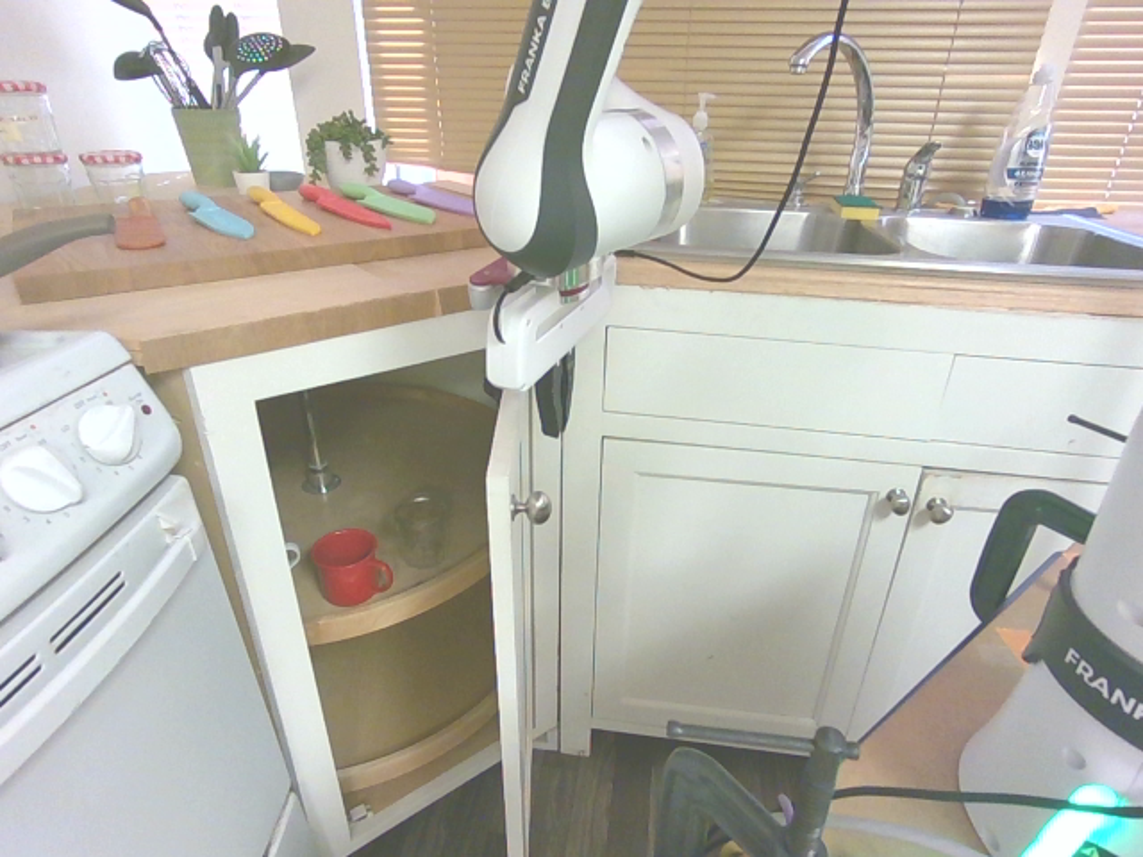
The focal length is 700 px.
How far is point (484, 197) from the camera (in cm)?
45.7
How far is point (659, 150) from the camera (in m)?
0.477
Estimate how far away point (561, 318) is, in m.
0.631
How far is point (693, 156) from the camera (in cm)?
49.8
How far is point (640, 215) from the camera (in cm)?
47.7
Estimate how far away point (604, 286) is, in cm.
70.0
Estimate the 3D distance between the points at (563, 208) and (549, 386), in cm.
26.4
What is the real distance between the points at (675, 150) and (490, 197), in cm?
13.7
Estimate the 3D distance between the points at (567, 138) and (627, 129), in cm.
7.8
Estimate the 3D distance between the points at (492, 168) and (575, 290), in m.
0.185
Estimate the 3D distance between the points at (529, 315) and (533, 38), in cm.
21.7
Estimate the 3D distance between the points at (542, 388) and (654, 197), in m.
0.250
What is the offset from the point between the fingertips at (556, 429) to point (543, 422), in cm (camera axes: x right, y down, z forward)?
-1.2, -0.7, -1.3
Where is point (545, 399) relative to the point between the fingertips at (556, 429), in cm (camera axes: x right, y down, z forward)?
-1.0, -3.0, -3.7
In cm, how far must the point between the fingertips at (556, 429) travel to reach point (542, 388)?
6.2
